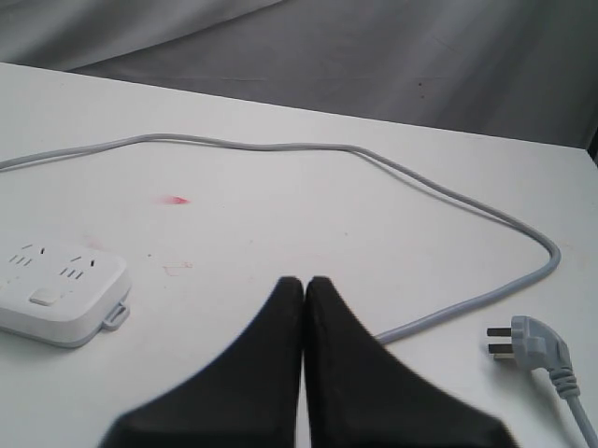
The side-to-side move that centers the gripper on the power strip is 16.1 centimeters to the left.
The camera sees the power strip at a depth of 31.8 centimeters.
